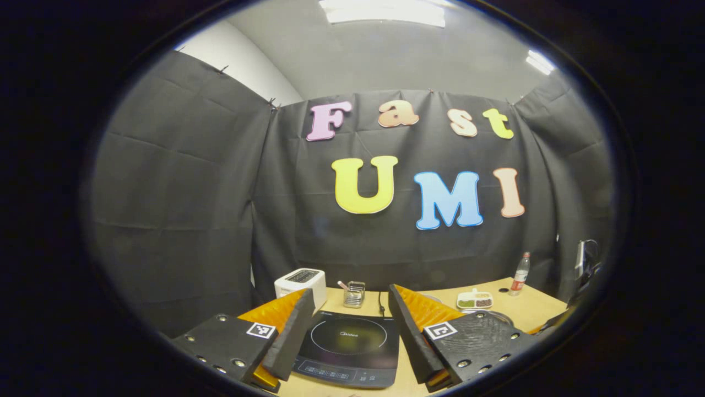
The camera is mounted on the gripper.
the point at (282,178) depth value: 0.982 meters
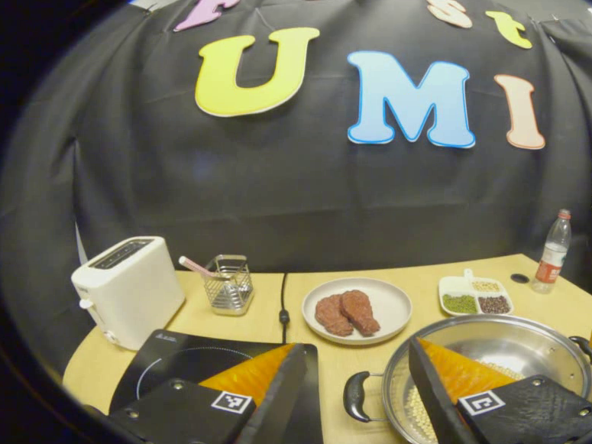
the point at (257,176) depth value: 0.613 meters
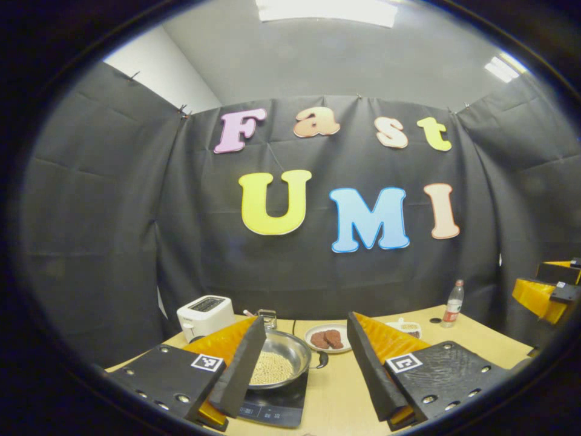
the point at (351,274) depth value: 0.817 meters
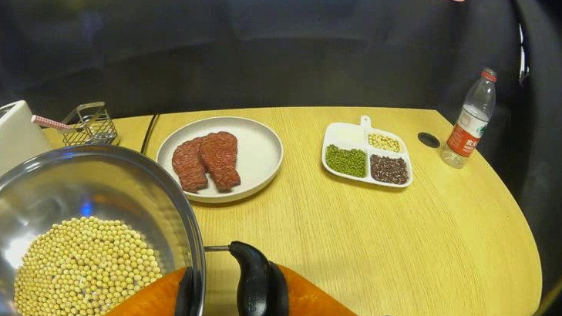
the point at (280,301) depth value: 0.093 meters
